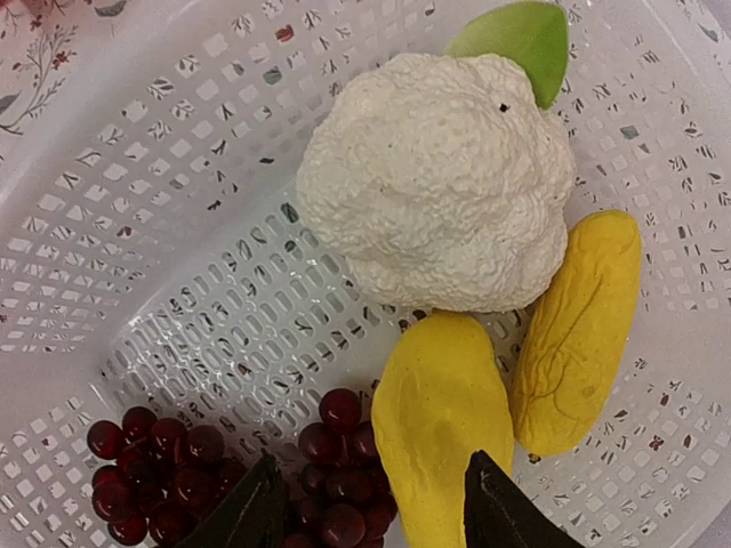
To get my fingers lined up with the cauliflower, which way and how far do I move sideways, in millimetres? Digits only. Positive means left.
-19

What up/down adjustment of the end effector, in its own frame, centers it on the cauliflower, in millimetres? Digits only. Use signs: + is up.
65

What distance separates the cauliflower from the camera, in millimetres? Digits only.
111

